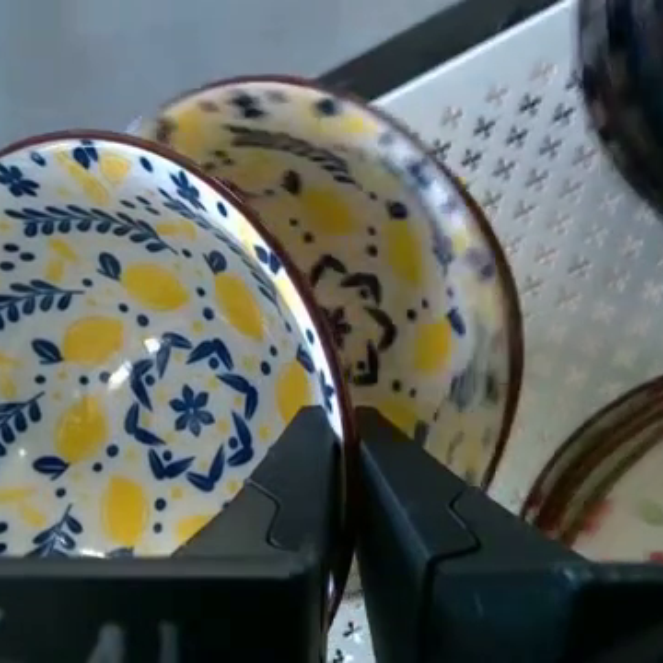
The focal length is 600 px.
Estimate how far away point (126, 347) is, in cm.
15.9
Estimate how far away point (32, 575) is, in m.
0.034
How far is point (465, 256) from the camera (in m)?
0.140
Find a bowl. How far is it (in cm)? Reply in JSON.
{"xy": [286, 131], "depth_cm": 14.9}
